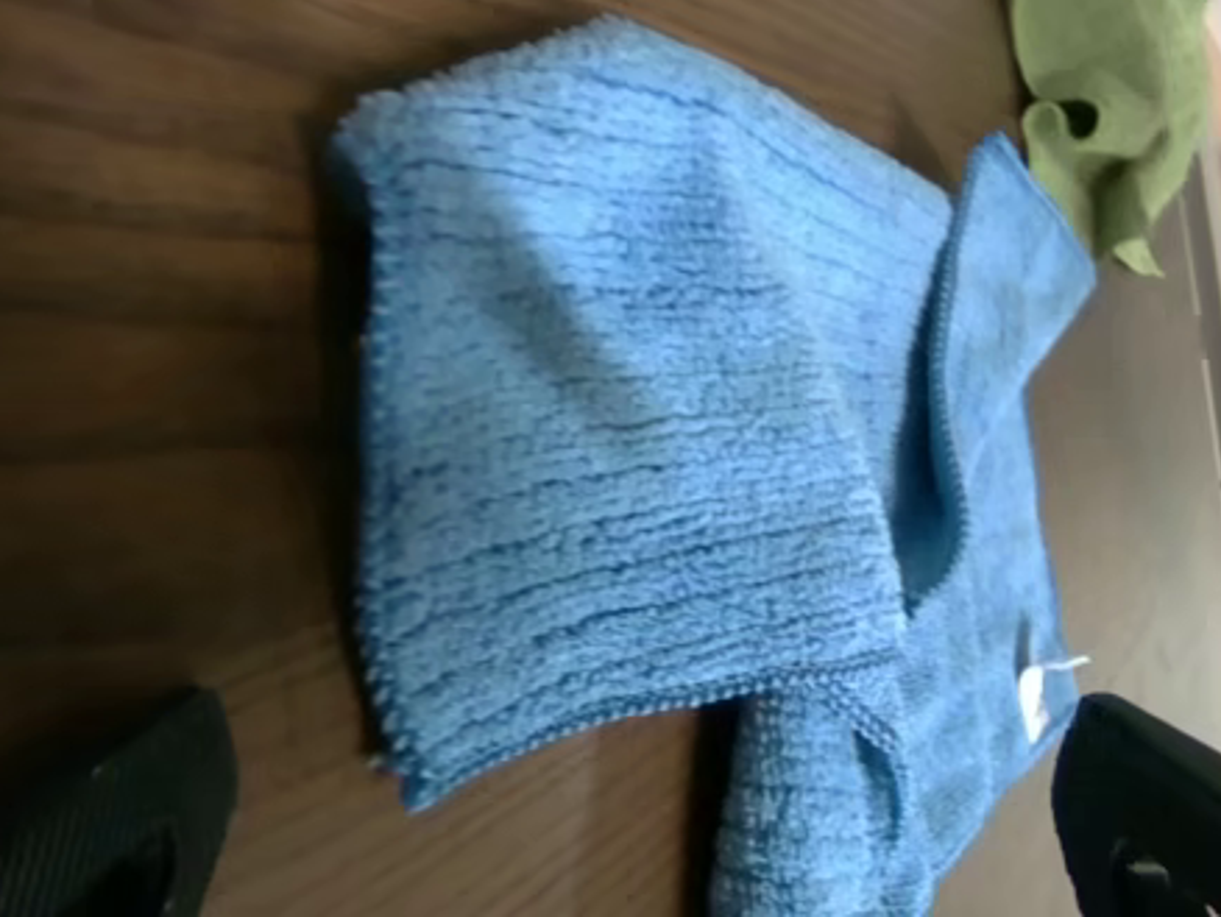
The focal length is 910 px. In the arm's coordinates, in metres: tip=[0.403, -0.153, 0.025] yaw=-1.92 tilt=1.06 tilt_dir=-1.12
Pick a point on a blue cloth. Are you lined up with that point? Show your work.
Blue cloth: pixel (712, 341)
Where the gripper would land, going straight down: (438, 716)
Gap right in the picture ~ 0.046 m
Gap up in the picture ~ 0.058 m
Picture right, in the arm's axes = (cos(yaw), sin(yaw)) = (cos(-1.92), sin(-1.92)) = (-0.342, -0.940)
Picture up, in the arm's axes = (-sin(yaw), cos(yaw)) = (0.940, -0.342)
Move = gap right * picture right + gap up * picture up = 0.046 * (-0.342, -0.940) + 0.058 * (0.940, -0.342) = (0.039, -0.063) m
Target = tip + move = (0.403, -0.153) + (0.039, -0.063) = (0.442, -0.216) m
Length of the move = sqrt(0.039**2 + (-0.063)**2) = 0.074 m
Lined up (within 0.02 m)? 0.074 >= 0.02, so no
